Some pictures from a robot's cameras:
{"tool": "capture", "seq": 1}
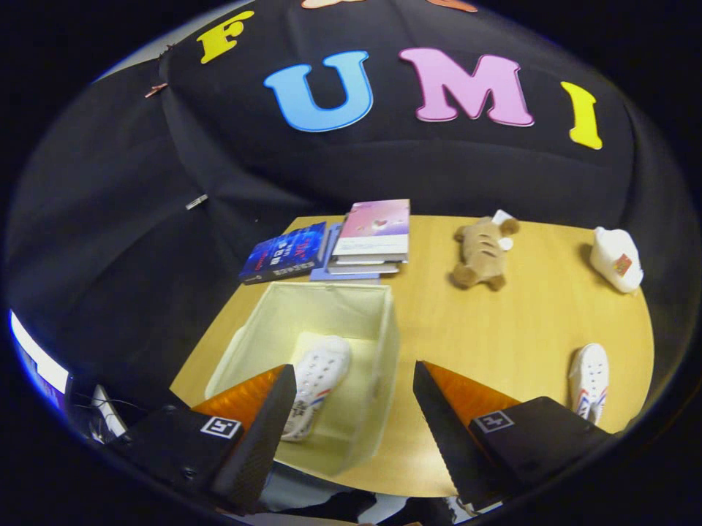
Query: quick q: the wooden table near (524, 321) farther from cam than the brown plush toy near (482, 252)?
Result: No.
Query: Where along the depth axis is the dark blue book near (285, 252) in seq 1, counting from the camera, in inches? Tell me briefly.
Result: Close to 24.8 in.
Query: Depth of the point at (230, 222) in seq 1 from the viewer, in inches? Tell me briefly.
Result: 38.0 in or so.
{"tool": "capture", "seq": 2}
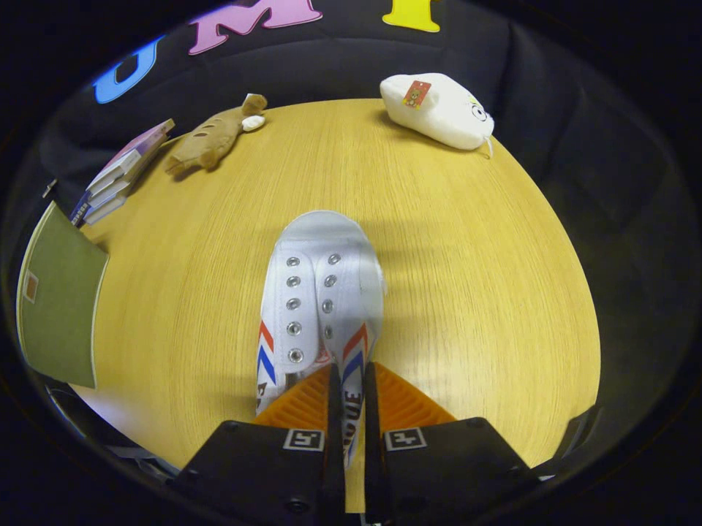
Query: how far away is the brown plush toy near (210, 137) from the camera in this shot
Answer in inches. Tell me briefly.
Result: It's about 11.8 in away.
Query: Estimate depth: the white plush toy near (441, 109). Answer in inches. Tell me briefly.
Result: 9.3 in or so.
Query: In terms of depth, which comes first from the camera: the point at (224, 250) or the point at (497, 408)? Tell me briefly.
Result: The point at (497, 408).
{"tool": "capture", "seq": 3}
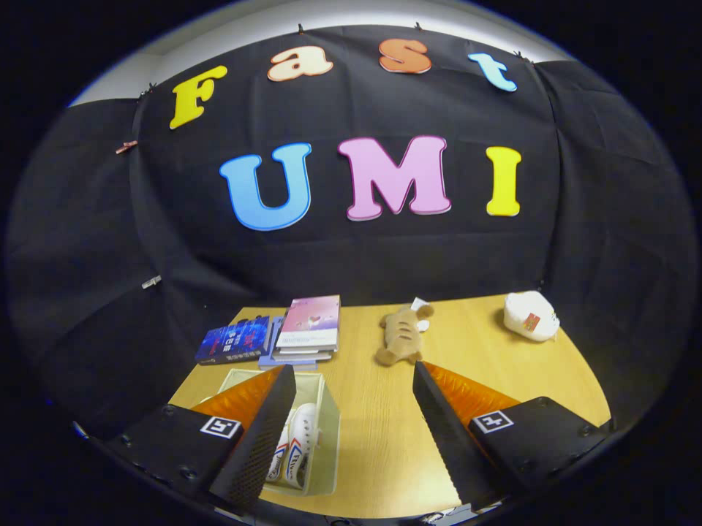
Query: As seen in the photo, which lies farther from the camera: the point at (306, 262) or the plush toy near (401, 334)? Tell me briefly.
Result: That's the point at (306, 262).
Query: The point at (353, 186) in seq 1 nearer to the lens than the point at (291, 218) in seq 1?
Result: Yes.
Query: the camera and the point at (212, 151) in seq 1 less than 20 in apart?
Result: No.
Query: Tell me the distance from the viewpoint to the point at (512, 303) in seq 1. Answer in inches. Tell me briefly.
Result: I'd say 15.7 in.
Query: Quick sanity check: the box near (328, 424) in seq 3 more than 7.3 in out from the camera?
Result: Yes.
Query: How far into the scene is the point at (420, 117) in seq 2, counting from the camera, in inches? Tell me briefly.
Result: Estimated at 10.4 in.
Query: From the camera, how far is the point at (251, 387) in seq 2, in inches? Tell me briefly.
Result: It's 6.3 in away.
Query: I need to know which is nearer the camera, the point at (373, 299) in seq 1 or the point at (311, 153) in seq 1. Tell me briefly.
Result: I'd say the point at (373, 299) in seq 1.
